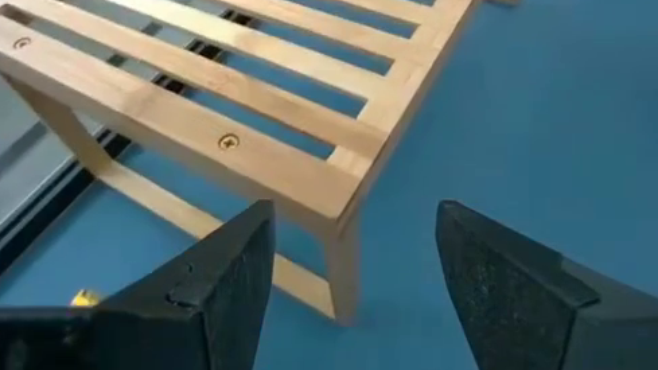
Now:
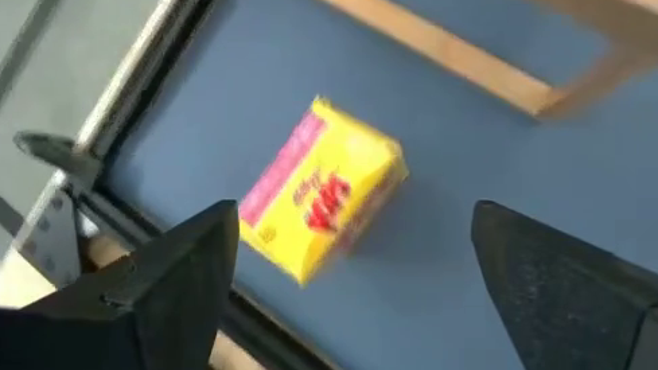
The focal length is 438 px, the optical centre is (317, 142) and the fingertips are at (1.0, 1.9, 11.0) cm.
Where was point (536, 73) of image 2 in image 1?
[314, 268]
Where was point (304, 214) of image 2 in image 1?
out of view
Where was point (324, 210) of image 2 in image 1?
out of view
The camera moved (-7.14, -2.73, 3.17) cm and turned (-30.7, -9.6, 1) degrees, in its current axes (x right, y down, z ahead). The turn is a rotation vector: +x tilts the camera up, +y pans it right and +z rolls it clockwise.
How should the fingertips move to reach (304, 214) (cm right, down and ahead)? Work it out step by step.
Match in image 1: out of view, so can't triangulate
Depth: about 18.3 cm
Right of the camera = (x - centre x) * depth / focal length = (304 - 317) * 18.3 / 438 = -0.5 cm
Down from the camera = (y - centre y) * depth / focal length = (214 - 142) * 18.3 / 438 = 3.0 cm
Offset = (right, down, depth) - fingertips = (-0.5, 3.0, 18.3) - (1.0, 1.9, 11.0) = (-1.5, 1.1, 7.3) cm
Between the fingers? no
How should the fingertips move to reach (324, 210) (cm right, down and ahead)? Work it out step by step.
Match in image 1: out of view, so can't triangulate
Depth: about 18.1 cm
Right of the camera = (x - centre x) * depth / focal length = (324 - 317) * 18.1 / 438 = 0.3 cm
Down from the camera = (y - centre y) * depth / focal length = (210 - 142) * 18.1 / 438 = 2.8 cm
Offset = (right, down, depth) - fingertips = (0.3, 2.8, 18.1) - (1.0, 1.9, 11.0) = (-0.7, 0.9, 7.1) cm
Between the fingers? no
